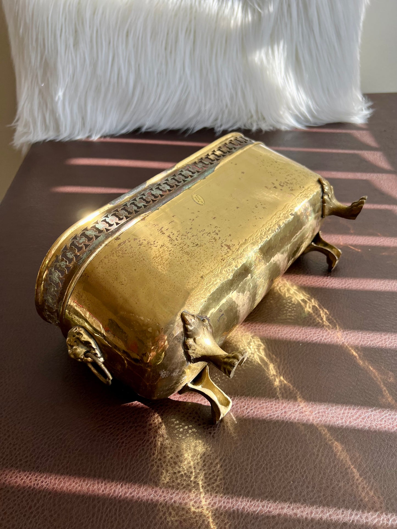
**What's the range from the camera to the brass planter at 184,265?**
18.0 inches.

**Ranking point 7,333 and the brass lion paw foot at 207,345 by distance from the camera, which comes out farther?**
Point 7,333.

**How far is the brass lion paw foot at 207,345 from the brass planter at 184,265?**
2.4 inches.

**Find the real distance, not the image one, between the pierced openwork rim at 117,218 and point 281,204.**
5.4 inches.

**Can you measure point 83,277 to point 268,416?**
7.1 inches.

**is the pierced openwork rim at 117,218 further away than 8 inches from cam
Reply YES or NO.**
YES.

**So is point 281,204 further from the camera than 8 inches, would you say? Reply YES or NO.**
YES.

